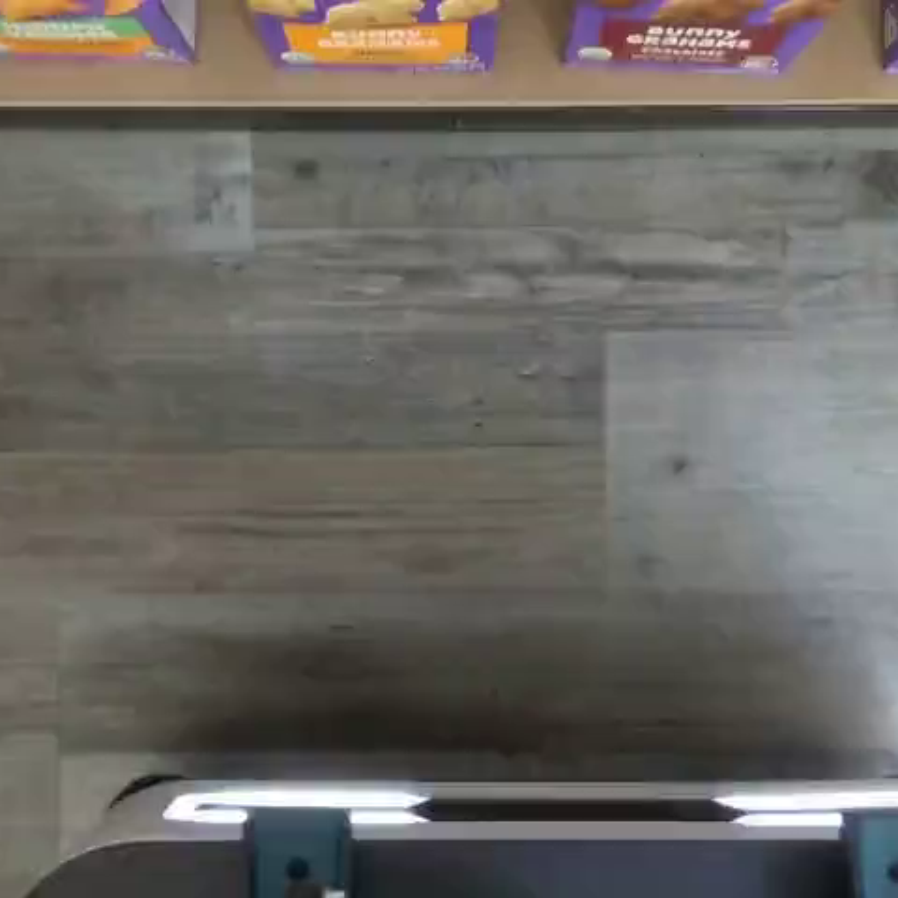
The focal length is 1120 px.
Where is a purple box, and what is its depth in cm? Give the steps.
Location: (418, 36)
Opposite edges: (260, 35), (496, 35)
Span in the image = 496 - 260 = 236 px
Actual span ≈ 13.8 cm
Depth = focal length · actual span / span in the image = 1120 · 13.8 / 236 = 65.5 cm
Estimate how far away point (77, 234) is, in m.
0.802
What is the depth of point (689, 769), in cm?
79.0
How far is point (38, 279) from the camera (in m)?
0.802
